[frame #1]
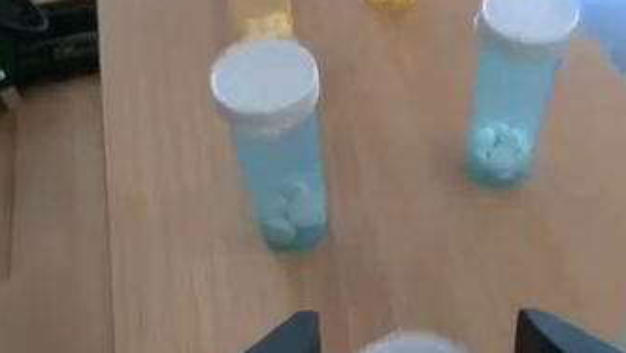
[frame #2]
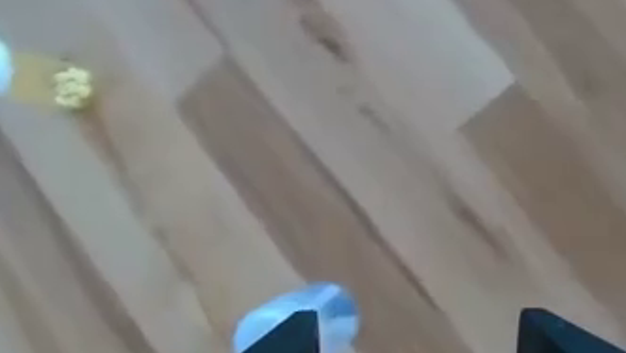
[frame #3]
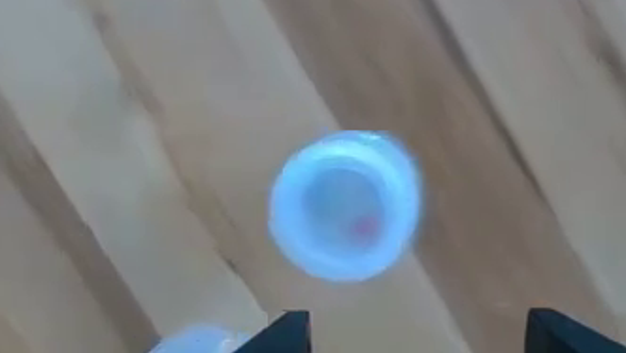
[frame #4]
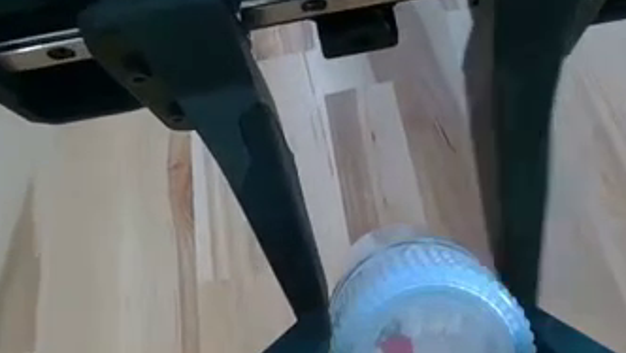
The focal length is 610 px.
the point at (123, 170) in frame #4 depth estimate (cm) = 39.4
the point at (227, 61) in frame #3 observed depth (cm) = 19.6
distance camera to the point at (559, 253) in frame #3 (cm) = 18.6
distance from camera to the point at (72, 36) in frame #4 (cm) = 13.2
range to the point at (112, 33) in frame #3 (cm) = 20.1
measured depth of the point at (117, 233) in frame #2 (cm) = 32.5
